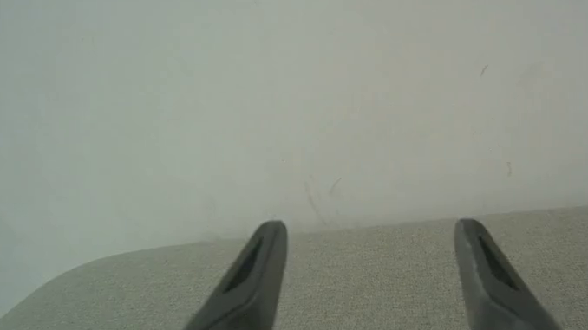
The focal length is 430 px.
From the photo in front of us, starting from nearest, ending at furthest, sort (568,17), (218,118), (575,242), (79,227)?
(575,242)
(568,17)
(218,118)
(79,227)

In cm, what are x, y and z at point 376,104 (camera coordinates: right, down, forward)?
(9.4, -7.1, 48.6)

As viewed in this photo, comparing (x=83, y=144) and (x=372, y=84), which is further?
(x=83, y=144)

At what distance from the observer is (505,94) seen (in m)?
0.450

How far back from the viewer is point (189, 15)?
0.485 meters

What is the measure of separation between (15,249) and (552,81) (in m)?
0.753

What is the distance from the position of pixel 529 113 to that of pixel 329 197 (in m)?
0.266

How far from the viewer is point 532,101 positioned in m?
0.447

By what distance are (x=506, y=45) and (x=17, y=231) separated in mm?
686

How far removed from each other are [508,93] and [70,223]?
1.951 ft

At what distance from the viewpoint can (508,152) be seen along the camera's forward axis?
479 mm

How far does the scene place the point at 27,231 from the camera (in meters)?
0.665

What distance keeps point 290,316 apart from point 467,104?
305 millimetres

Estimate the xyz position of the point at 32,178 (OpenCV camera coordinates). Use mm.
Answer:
(-331, 18, 621)

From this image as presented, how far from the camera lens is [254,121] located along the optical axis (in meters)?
0.526

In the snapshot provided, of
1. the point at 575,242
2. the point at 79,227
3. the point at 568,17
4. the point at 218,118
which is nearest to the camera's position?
the point at 575,242

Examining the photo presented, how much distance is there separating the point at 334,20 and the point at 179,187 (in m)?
0.292

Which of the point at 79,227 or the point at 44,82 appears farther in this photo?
the point at 79,227

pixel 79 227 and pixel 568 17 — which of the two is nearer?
pixel 568 17

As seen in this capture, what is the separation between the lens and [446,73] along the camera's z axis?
45.4 centimetres

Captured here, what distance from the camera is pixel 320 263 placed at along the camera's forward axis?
37.8 cm

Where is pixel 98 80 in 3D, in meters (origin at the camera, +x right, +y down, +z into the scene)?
(-0.219, -0.097, 0.540)

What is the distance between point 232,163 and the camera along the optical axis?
55.8 cm
